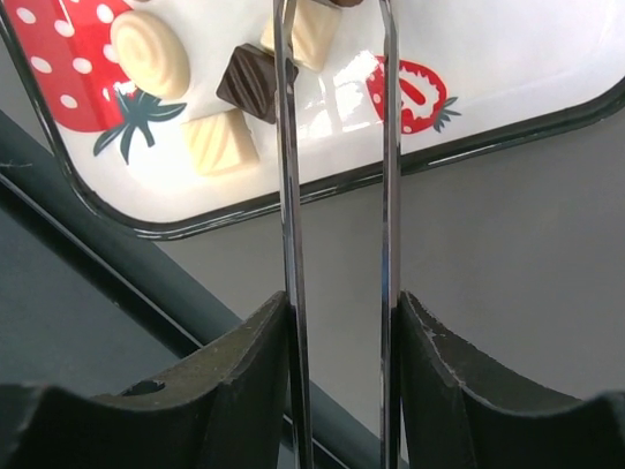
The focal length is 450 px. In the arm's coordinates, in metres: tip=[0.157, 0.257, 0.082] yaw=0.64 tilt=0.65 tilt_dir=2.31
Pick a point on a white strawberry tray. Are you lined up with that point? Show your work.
White strawberry tray: at (512, 42)
Going straight down, the gripper lands at: (356, 248)
Gap right in the image ~ 0.064 m
Gap up in the image ~ 0.092 m
Image right, in the arm's axes = (cos(yaw), sin(yaw)) = (cos(0.64), sin(0.64)) = (0.802, 0.597)
Image up, in the arm's axes = (-sin(yaw), cos(yaw)) = (-0.597, 0.802)
Move = gap right * image right + gap up * image up = 0.064 * (0.802, 0.597) + 0.092 * (-0.597, 0.802) = (-0.004, 0.112) m
New position = tip + move = (0.157, 0.257) + (-0.004, 0.112) = (0.153, 0.369) m
Length of the move = sqrt((-0.004)**2 + 0.112**2) = 0.112 m
Lined up (within 0.02 m)? 0.112 >= 0.02, so no
